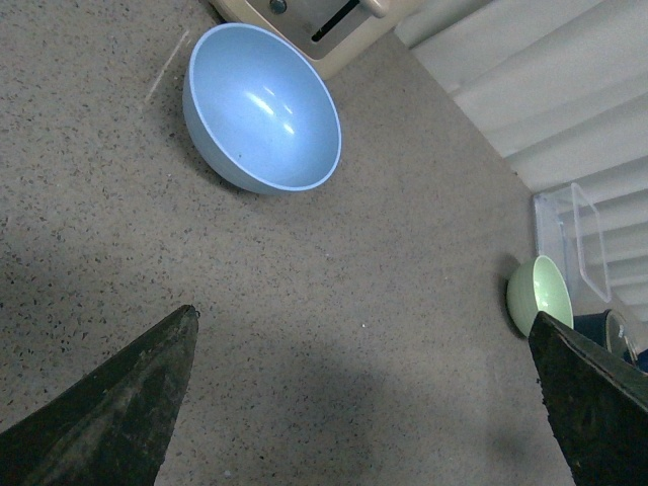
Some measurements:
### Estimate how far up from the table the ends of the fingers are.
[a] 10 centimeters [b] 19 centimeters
b

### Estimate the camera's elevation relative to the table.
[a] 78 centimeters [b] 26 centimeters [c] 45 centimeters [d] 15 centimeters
b

